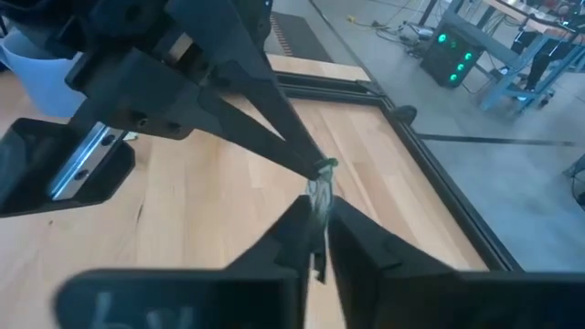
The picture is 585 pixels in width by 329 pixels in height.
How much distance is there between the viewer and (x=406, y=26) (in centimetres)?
403.5

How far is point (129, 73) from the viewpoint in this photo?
102mm

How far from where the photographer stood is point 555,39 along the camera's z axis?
2705 millimetres

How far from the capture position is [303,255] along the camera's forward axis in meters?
0.07

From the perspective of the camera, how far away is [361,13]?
429.7 centimetres

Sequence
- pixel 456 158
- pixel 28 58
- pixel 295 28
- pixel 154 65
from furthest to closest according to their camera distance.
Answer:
pixel 295 28, pixel 456 158, pixel 28 58, pixel 154 65

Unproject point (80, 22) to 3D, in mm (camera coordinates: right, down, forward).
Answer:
(-76, -51, 106)

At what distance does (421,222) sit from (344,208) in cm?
43.6

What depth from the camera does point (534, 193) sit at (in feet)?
7.27

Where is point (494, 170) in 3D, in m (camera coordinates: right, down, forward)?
(1.598, 0.060, 2.310)

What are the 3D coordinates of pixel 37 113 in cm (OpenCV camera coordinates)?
(-37.2, -7.2, 43.0)

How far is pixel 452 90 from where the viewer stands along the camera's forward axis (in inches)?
126.36

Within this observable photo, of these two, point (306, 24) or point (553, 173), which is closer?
point (553, 173)

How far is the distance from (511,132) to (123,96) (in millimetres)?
3497

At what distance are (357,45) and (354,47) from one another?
0.11 metres

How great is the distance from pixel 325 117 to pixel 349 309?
0.55 metres

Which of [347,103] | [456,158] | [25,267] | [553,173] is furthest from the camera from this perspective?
[553,173]

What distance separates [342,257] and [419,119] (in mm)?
2741

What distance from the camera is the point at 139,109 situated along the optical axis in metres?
0.11

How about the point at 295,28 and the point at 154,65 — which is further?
the point at 295,28

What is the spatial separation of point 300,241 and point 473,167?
2.60 meters

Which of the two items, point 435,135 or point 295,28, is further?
point 295,28

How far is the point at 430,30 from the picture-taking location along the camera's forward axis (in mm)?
3823
